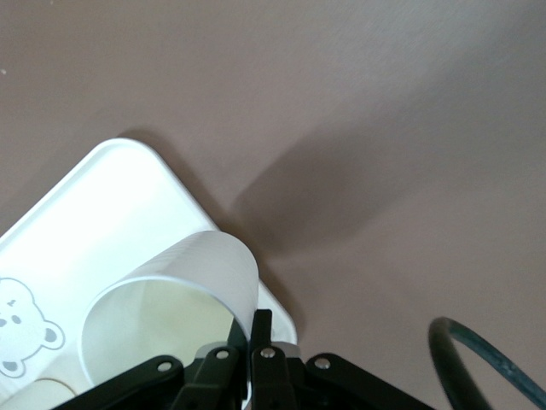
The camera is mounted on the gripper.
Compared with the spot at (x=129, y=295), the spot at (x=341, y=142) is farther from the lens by 2.6 in.
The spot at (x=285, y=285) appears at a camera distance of 10.2 in.
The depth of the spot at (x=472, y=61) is 8.0 in.
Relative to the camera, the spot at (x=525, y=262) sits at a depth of 9.1 in.
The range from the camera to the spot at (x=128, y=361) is 5.9 in.
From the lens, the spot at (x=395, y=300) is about 9.9 in away.
